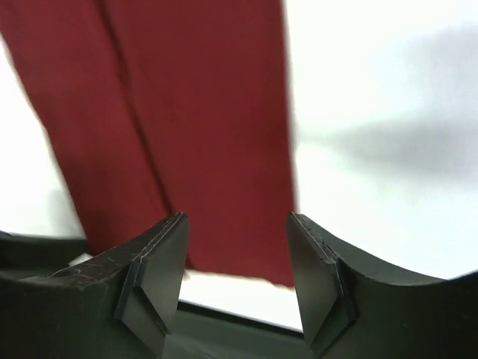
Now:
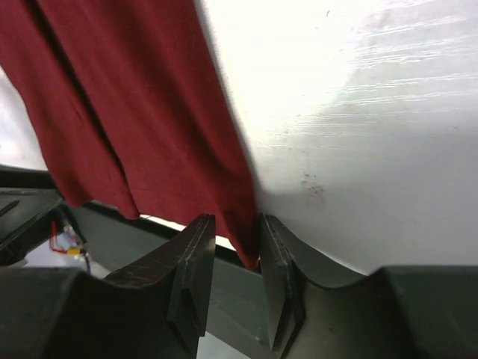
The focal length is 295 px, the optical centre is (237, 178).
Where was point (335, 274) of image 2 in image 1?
on the gripper
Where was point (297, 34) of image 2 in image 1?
[322, 217]
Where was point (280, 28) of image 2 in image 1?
[315, 213]
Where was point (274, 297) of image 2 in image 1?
on the gripper
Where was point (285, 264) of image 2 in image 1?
on the gripper
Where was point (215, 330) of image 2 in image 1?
out of view
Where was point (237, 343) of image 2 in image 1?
out of view
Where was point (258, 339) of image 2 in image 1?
out of view
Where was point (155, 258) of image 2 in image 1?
on the gripper
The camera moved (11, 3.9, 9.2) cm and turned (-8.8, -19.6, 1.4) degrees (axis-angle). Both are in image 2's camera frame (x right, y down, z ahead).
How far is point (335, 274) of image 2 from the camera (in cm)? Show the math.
In image 1: it moves with the camera, so can't triangulate
Estimated depth ~ 7.1 cm
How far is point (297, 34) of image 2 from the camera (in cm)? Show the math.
In image 1: (322, 217)
Lens distortion: small
Without the rotation = (322, 217) rotated by (8.8, 19.6, -1.4) degrees = (448, 170)
Shift in x = 448 - 297 = 151 px
Pixels from centre = 448 - 237 = 211 px
Depth = (focal length * move right - pixels from centre * move ahead) / shift = (295 * 11 - 211 * 9.2) / 151 = (3245 - 1941.2) / 151 = 1303.8 / 151 = 8.6 cm
